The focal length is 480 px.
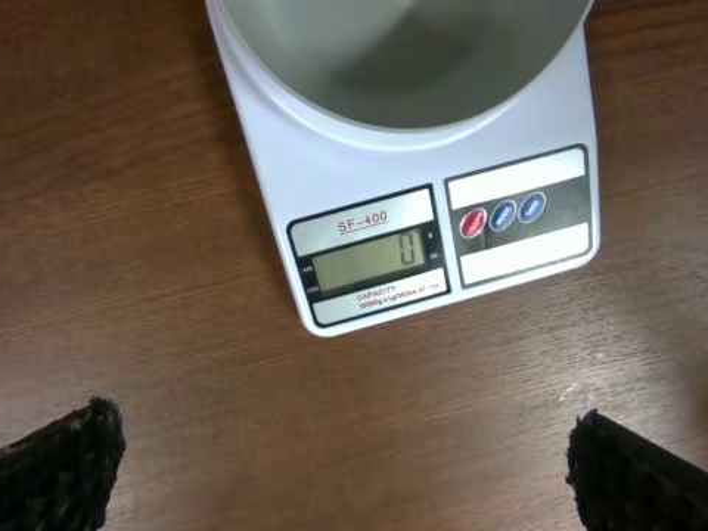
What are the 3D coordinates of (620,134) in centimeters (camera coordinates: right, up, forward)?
(13.5, 6.6, 24.0)

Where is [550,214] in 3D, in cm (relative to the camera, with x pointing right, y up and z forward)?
(9.4, 2.4, 22.7)

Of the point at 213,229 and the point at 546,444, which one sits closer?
the point at 213,229

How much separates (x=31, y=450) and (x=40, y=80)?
0.20m

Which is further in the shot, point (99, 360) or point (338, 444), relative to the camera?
point (338, 444)

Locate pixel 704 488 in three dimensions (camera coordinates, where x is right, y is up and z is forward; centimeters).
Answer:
(4.9, -3.1, 6.6)

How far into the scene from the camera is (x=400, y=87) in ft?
0.59

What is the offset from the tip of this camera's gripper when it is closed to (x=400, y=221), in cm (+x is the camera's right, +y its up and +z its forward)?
(2.2, 5.4, 12.5)

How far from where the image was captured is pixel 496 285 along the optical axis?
237mm

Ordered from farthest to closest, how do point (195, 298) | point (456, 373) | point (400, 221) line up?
point (456, 373) → point (195, 298) → point (400, 221)

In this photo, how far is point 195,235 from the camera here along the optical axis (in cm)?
23.3

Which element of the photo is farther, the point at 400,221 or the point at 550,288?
the point at 550,288

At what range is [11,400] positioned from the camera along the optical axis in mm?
244

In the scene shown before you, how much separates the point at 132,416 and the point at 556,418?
0.24 m

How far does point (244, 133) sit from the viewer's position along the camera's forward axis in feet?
0.73

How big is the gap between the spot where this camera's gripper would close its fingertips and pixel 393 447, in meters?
0.19

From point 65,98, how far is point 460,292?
0.668 ft

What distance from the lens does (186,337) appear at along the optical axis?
0.24 metres

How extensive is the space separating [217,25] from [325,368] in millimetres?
169

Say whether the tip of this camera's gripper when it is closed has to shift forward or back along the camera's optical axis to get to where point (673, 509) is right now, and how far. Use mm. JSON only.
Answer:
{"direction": "back", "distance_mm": 26}

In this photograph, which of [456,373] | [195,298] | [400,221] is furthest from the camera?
[456,373]

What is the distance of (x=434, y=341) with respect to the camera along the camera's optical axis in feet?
0.85

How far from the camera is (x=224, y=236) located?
0.23 meters

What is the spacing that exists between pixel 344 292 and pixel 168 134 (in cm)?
11.0

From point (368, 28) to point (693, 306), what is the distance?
9.26 inches

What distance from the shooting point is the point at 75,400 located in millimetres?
247

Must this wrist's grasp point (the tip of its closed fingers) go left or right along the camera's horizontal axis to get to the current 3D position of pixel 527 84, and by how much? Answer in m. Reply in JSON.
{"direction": "right", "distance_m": 0.054}
